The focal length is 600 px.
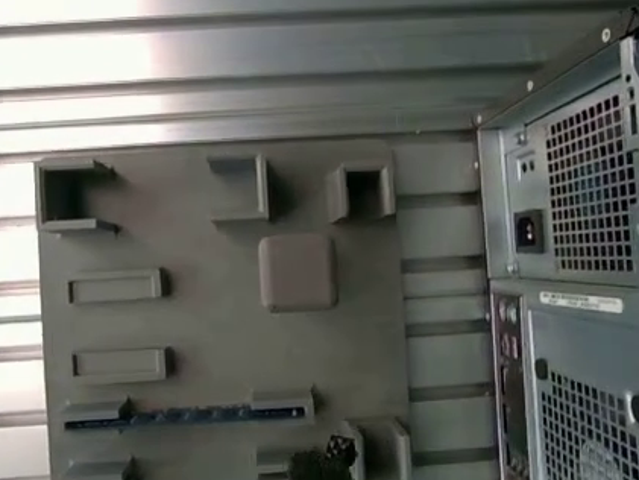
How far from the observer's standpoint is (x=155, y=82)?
368 millimetres

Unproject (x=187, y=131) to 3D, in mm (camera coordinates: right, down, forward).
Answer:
(-82, -67, 368)

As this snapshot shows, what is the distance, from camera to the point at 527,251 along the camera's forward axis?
13.60 inches

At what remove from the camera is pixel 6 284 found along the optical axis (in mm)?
360

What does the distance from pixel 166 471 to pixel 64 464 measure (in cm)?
6.1

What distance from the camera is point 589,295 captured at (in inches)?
10.17

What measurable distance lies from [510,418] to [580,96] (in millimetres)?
180

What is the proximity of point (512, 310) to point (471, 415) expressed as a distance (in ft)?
0.261

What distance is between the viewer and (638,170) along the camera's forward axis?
220 mm

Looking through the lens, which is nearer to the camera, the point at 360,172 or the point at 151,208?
the point at 360,172

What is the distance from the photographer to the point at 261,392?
1.173 feet

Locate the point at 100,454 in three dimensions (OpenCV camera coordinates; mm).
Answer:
(-131, 129, 350)

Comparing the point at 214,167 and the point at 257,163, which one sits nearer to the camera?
the point at 257,163

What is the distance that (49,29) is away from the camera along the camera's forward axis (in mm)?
365

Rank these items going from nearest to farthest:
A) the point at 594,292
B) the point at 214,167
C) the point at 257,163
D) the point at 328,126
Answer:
the point at 594,292 < the point at 257,163 < the point at 214,167 < the point at 328,126

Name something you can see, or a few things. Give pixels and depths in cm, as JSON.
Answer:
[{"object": "ram", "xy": [188, 412], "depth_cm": 34.8}]

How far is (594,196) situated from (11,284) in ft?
1.077

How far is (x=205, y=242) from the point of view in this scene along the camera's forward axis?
36.1 cm
